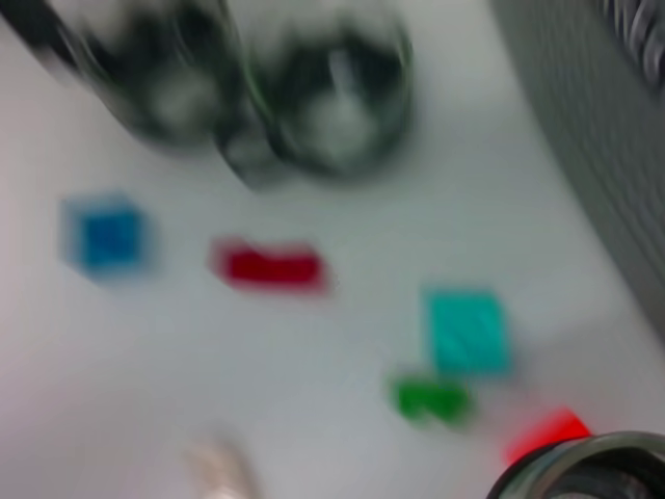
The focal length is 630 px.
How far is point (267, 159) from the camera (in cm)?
32.3
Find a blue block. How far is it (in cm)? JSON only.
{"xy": [468, 327], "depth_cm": 28.0}
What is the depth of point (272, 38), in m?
0.343
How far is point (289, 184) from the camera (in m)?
0.317
